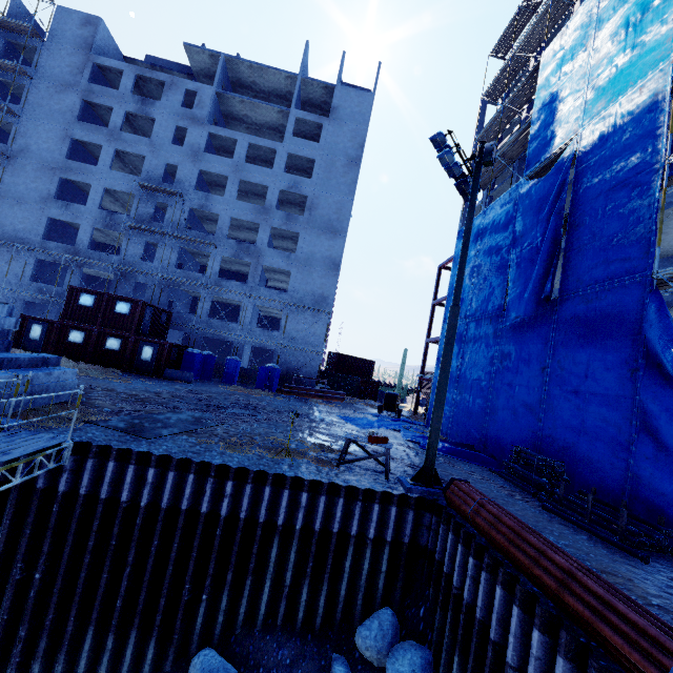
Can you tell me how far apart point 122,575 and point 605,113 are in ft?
77.4

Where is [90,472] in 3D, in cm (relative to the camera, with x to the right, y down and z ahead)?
(-620, 344, 850)

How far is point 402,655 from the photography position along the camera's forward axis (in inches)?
308

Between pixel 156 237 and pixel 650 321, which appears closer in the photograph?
pixel 650 321

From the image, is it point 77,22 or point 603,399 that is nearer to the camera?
point 603,399

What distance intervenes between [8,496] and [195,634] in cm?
578

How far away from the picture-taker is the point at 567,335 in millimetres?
13867

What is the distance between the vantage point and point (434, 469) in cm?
1036

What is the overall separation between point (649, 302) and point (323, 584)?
12.9m

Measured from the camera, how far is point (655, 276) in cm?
1084

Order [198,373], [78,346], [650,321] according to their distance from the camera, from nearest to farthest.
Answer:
[650,321] → [78,346] → [198,373]

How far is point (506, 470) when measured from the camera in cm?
1555

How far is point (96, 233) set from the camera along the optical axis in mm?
35906

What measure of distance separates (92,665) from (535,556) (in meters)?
10.7

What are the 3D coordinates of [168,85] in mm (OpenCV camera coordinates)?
(-16682, -24945, 33469)

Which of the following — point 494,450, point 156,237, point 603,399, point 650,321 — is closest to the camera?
point 650,321

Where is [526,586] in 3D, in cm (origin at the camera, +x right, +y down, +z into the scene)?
(335, 441, 594)

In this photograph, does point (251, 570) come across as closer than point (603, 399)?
Yes

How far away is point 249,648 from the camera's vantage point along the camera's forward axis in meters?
8.40

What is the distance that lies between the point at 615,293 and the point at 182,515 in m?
15.6

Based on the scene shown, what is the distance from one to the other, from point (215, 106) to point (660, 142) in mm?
37511

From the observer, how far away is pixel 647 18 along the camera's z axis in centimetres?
1316

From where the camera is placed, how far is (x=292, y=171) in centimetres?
3862
